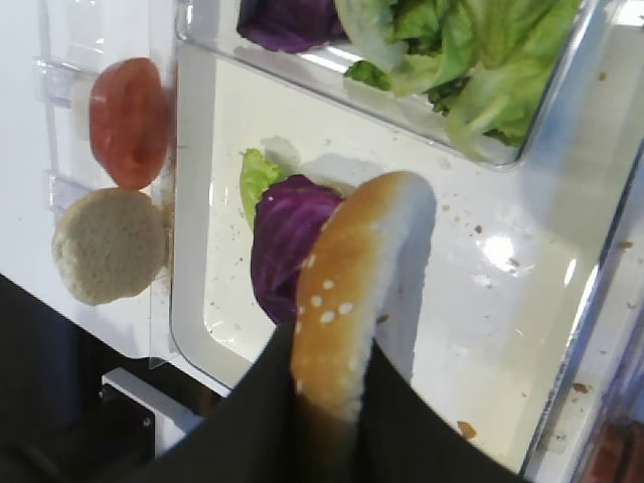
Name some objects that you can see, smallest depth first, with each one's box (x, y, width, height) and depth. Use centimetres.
green lettuce leaf: [447, 0, 134, 159]; 19.2 cm
green lettuce leaf: [463, 0, 104, 68]; 19.7 cm
green lettuce leaf: [392, 0, 59, 49]; 21.4 cm
green lettuce leaf: [335, 0, 73, 72]; 22.7 cm
green lettuce leaf: [390, 2, 85, 95]; 23.2 cm
green lettuce leaf: [427, 77, 41, 39]; 23.4 cm
white tray: [172, 29, 471, 442]; 24.3 cm
green lettuce leaf: [344, 60, 47, 31]; 25.5 cm
purple cabbage leaf: [251, 175, 91, 148]; 26.4 cm
purple cabbage leaf: [237, 0, 109, 53]; 26.4 cm
green lettuce leaf: [239, 149, 49, 79]; 29.2 cm
red tomato slice: [90, 58, 80, 132]; 30.5 cm
clear plastic container: [177, 0, 447, 167]; 30.9 cm
clear plastic container: [34, 0, 143, 365]; 39.2 cm

